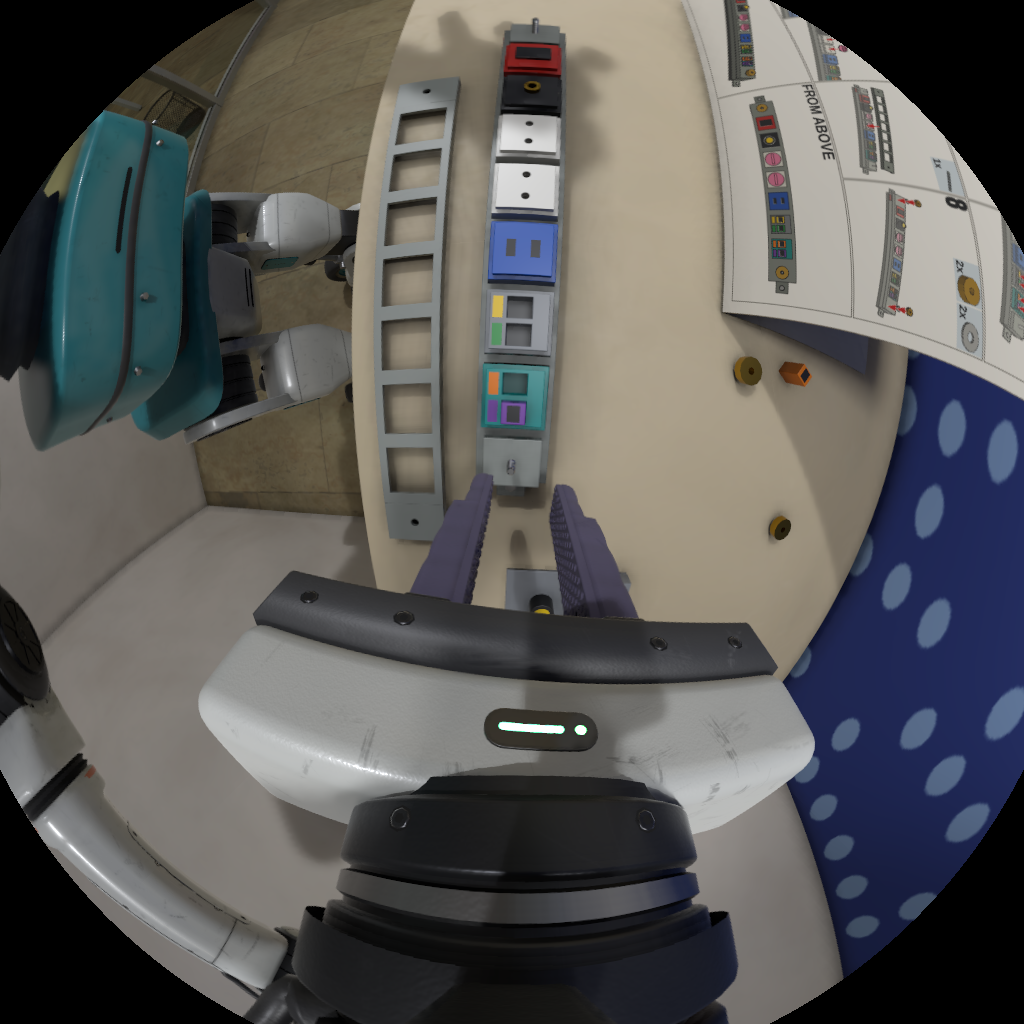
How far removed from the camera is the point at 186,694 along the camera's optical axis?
16.53 inches

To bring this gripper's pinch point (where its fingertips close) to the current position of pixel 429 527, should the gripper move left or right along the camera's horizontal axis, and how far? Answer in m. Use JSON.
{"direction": "left", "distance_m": 0.079}

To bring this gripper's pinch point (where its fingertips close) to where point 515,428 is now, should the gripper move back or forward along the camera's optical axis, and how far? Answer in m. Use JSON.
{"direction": "forward", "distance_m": 0.029}

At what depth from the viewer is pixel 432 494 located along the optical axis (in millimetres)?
286

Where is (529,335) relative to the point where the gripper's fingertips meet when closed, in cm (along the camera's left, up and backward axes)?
(-0.6, 11.5, -1.3)

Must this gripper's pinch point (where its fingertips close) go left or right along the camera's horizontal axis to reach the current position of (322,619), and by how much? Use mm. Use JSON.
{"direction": "left", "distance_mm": 47}

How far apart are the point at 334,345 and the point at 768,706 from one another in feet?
2.010

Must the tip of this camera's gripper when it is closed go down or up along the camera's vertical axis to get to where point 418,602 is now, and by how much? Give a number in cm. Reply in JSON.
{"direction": "down", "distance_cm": 3.0}

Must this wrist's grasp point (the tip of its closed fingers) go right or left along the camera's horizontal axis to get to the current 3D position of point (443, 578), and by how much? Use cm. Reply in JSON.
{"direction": "left", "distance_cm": 2.7}

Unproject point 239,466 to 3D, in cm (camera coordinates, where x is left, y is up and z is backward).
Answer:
(114.8, 19.2, -113.1)

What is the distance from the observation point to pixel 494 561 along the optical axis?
329 millimetres

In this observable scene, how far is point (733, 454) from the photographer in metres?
0.275

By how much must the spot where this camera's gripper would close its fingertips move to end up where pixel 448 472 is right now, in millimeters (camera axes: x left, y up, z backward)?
(60, 25, -84)

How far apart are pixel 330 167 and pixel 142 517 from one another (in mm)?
1493

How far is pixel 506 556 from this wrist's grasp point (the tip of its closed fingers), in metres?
0.129

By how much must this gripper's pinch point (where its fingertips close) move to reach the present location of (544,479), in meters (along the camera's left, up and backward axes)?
(-0.019, 0.016, -0.055)

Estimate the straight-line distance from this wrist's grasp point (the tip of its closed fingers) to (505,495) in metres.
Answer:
0.088

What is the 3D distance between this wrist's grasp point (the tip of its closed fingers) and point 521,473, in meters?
0.047

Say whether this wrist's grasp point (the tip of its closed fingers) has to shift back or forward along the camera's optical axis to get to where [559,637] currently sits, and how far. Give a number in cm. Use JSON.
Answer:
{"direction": "back", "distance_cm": 13.6}

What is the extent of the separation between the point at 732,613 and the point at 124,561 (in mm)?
1794
